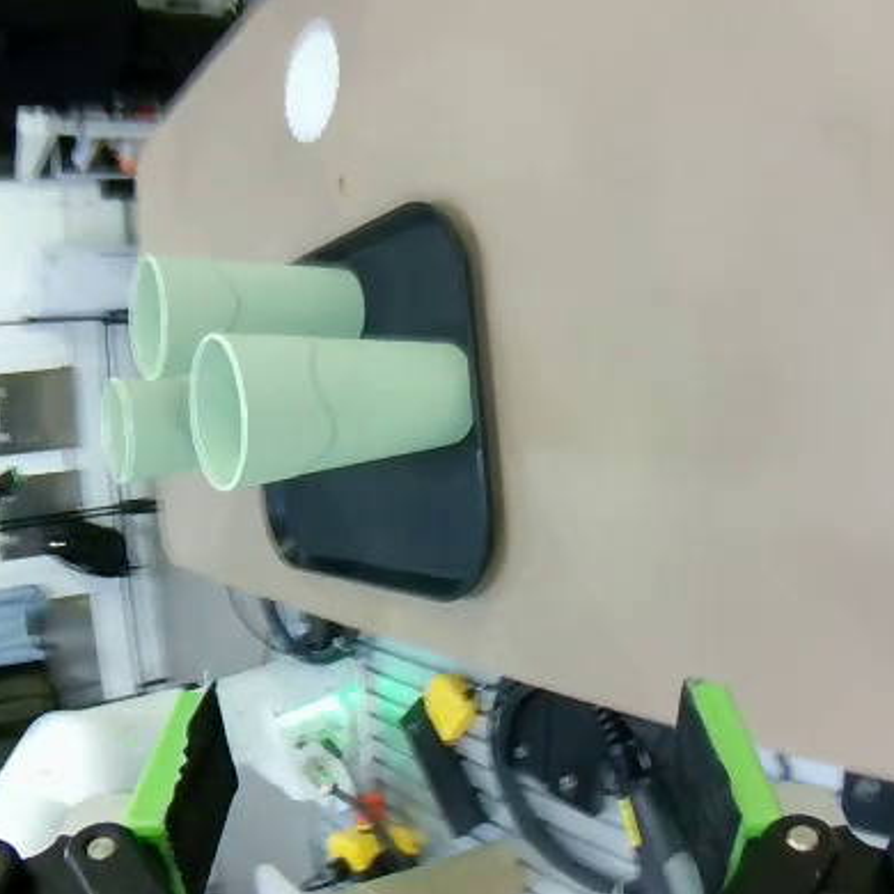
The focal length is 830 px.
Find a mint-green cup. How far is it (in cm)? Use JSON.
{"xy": [285, 406], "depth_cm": 42.6}
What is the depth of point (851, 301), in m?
0.31
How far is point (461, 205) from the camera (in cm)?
50.5
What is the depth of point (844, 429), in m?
0.32
